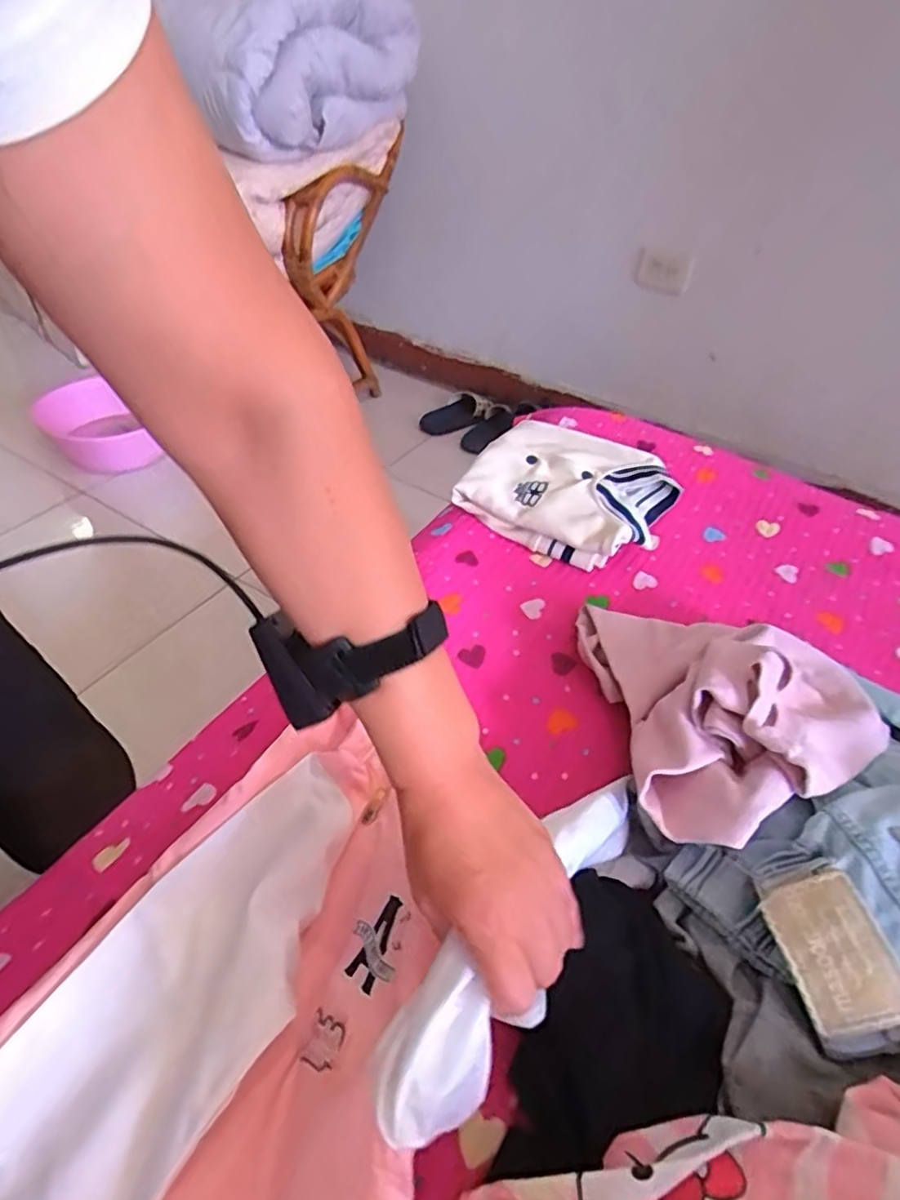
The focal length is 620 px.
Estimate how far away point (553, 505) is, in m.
0.832
